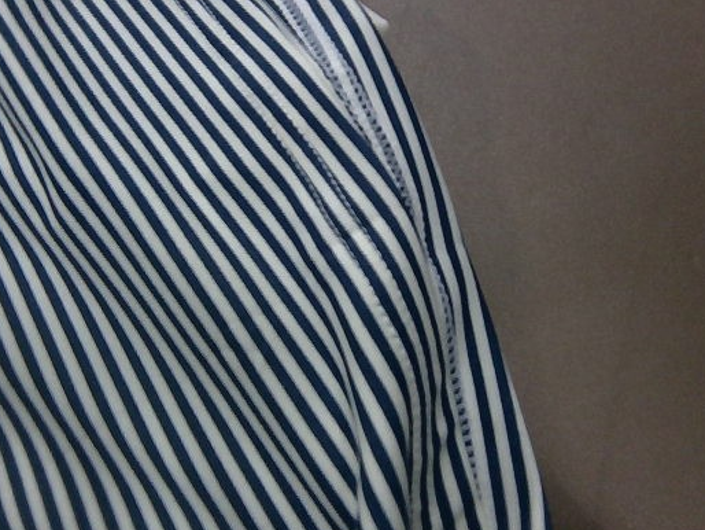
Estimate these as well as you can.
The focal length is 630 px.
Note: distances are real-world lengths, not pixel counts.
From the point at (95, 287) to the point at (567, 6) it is 6.9 inches.
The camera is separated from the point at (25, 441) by 7.0 inches.
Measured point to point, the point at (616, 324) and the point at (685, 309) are 0.7 inches apart.
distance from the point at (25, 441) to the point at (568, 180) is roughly 6.9 inches
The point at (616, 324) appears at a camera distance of 6.9 inches.
